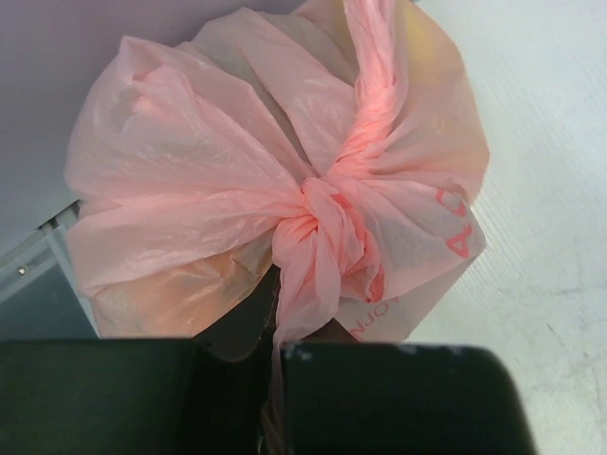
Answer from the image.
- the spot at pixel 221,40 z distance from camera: 20.1 centimetres
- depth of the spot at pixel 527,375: 28.0 centimetres
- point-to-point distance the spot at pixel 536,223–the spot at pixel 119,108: 28.2 centimetres
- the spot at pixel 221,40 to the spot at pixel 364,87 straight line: 8.8 centimetres
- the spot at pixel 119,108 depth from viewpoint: 15.3 centimetres
